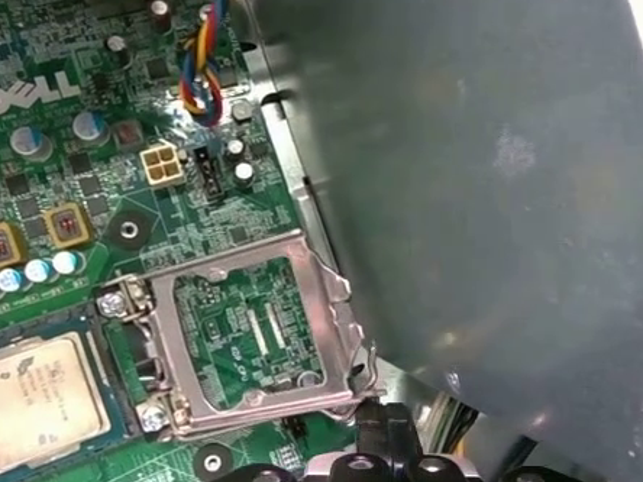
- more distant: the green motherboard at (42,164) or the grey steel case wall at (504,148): The green motherboard
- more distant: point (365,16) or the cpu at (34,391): The cpu at (34,391)
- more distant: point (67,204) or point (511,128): Point (67,204)
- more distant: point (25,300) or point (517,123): Point (25,300)
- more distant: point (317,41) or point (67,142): Point (67,142)
